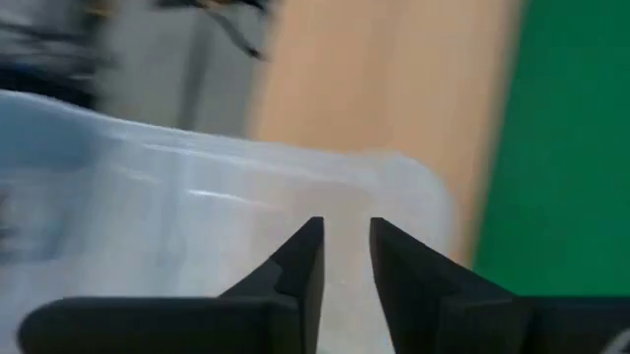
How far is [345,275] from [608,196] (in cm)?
18.9

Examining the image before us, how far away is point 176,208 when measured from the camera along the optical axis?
0.291 metres

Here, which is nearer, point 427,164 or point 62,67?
point 427,164

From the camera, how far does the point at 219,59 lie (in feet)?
5.017

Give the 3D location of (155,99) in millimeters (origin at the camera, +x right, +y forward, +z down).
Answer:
(-880, 1714, -432)

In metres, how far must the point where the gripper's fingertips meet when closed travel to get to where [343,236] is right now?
0.142

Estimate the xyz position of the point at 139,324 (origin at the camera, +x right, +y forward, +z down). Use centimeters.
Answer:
(-2.0, 3.5, 1.6)

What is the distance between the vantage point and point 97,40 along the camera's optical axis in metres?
2.009

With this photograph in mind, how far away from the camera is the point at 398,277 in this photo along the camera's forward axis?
0.254ft

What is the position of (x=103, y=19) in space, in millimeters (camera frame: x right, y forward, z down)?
(-1361, 2005, -1022)

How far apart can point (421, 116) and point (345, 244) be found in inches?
4.45

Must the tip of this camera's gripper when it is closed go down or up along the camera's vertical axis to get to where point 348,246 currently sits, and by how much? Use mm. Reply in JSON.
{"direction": "down", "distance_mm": 32}

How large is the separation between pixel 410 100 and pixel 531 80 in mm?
93

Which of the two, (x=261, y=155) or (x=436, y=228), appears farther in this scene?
(x=261, y=155)

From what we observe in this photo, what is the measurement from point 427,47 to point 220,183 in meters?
0.203

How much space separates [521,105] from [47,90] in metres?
2.190

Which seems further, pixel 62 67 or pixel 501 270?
pixel 62 67

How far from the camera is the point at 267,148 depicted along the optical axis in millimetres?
283

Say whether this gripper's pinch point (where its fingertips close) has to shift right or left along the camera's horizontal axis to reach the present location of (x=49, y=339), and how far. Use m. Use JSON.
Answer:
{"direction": "left", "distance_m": 0.041}

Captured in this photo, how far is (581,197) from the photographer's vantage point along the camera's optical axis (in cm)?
21.9

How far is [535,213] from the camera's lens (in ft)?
0.755

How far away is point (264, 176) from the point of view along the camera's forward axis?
27.3cm

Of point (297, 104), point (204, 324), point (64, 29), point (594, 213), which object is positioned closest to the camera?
point (204, 324)

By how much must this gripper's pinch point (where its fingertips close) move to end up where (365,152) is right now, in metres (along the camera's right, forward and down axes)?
(0.028, 0.141, -0.040)

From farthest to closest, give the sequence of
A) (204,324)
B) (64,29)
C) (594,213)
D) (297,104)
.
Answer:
(64,29) → (297,104) → (594,213) → (204,324)

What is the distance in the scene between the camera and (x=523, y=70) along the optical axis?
243 mm

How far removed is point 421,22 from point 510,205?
0.510 feet
